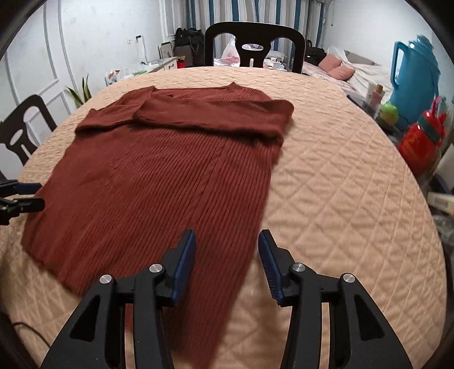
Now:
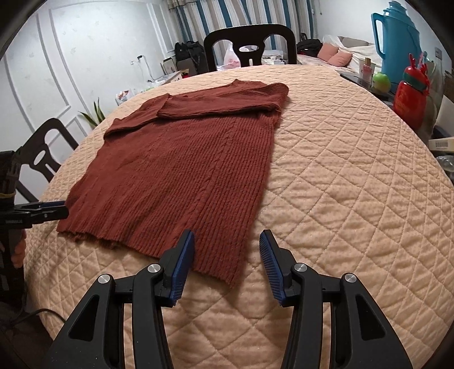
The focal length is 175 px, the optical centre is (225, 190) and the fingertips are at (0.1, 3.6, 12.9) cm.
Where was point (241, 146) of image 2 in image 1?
[228, 188]
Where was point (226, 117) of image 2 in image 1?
[214, 136]
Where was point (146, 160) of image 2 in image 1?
[111, 182]
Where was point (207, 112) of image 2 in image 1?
[192, 125]
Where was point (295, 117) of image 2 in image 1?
[298, 150]
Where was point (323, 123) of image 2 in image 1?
[328, 164]
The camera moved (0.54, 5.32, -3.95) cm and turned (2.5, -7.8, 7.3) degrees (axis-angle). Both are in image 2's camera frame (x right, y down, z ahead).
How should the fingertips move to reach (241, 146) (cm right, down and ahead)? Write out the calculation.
Match in image 1: (228, 188)
Lens distortion: small
Without the rotation = (228, 188) rotated by (-2.5, 7.8, -7.3) degrees = (252, 194)
Shift in y = 194 − 146 = 48 px
Pixels from centre = 194 − 190 = 4 px
Depth = (focal length × move down − pixels from centre × move ahead) ÷ shift = (175 × 5.32 − 4 × (-3.95)) ÷ 48 = (931 − (-15.8)) ÷ 48 = 946.8 ÷ 48 = 19.7 cm
Right of the camera ≈ 1.9 cm
Down from the camera ≈ -5.2 cm
Offset = (right, down, depth) − fingertips = (1.9, -5.2, 19.7) − (0.1, 3.6, 12.9) = (1.8, -8.8, 6.8) cm
Would the fingertips close on that exact spot? no
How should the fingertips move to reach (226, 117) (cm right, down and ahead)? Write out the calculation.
Match in image 1: (214, 136)
Lens distortion: too large to triangulate
Depth ≈ 23.9 cm
Right of the camera ≈ 0.1 cm
Down from the camera ≈ -10.6 cm
Offset = (right, down, depth) − fingertips = (0.1, -10.6, 23.9) − (0.1, 3.6, 12.9) = (0.0, -14.2, 11.0) cm
Would the fingertips close on that exact spot? no
